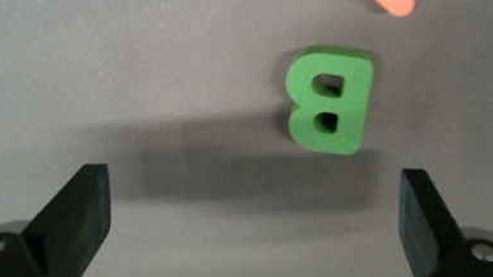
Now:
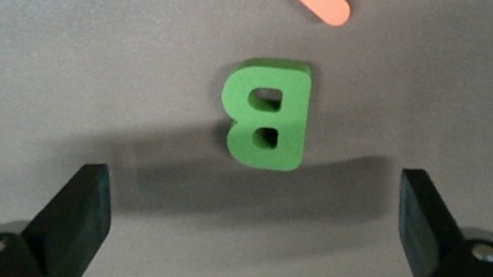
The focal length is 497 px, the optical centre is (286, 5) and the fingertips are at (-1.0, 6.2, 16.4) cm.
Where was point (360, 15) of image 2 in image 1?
[423, 7]
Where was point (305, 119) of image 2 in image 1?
[365, 106]
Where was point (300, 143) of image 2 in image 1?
[359, 129]
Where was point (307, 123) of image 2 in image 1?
[366, 110]
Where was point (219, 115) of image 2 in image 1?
[281, 99]
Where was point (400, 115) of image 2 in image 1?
[456, 106]
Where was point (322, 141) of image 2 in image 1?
[380, 127]
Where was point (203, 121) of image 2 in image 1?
[265, 105]
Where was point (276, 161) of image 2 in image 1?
[335, 145]
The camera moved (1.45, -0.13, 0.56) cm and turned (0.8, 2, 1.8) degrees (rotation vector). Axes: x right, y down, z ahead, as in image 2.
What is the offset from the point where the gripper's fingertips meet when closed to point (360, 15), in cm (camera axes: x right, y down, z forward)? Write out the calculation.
Same point in image 1: (423, 7)
Lens distortion: small
With the camera's turn undone = (423, 7) rotated by (-0.8, -2, -1.8) degrees = (405, 10)
Shift in x = 405 − 360 = 45 px
Pixels from centre = 405 − 286 = 119 px
Depth = (focal length × move right − pixels from centre × move ahead) / shift = (497 × 1.45 − 119 × 0.56) / 45 = (720.65 − 66.64) / 45 = 654.01 / 45 = 14.5 cm
Right of the camera = (x − centre x) × depth / focal length = (360 − 286) × 14.5 / 497 = 2.2 cm
Down from the camera = (y − centre y) × depth / focal length = (15 − 5) × 14.5 / 497 = 0.3 cm
From the fingertips = (right, down, depth) − fingertips = (2.2, 0.3, 14.5) − (-1.0, 6.2, 16.4) = (3.2, -5.9, -1.9) cm
Would the fingertips close on that exact spot? no
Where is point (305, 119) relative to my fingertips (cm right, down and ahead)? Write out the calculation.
Same point in image 1: (365, 106)
Lens distortion: small
With the camera's turn undone = (365, 106) rotated by (-0.8, -2, -1.8) degrees = (351, 110)
Shift in x = 351 − 305 = 46 px
Pixels from centre = 351 − 286 = 65 px
Depth = (focal length × move right − pixels from centre × move ahead) / shift = (497 × 1.45 − 65 × 0.56) / 46 = (720.65 − 36.4) / 46 = 684.25 / 46 = 14.9 cm
Right of the camera = (x − centre x) × depth / focal length = (305 − 286) × 14.9 / 497 = 0.6 cm
Down from the camera = (y − centre y) × depth / focal length = (119 − 5) × 14.9 / 497 = 3.4 cm
From the fingertips = (right, down, depth) − fingertips = (0.6, 3.4, 14.9) − (-1.0, 6.2, 16.4) = (1.6, -2.8, -1.5) cm
Would the fingertips close on that exact spot? no
